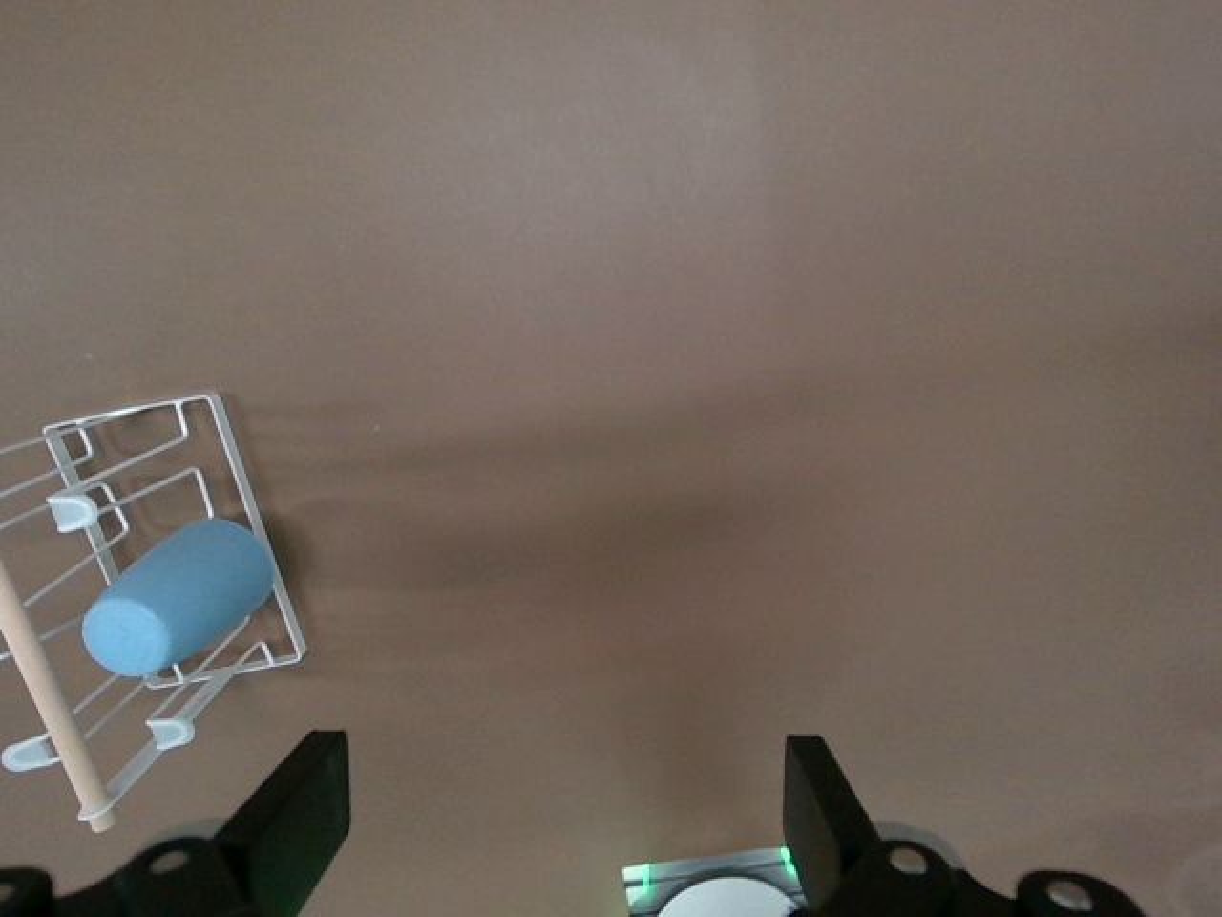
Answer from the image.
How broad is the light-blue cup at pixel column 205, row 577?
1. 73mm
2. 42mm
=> 1.
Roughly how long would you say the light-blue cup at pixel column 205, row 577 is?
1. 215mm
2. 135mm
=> 2.
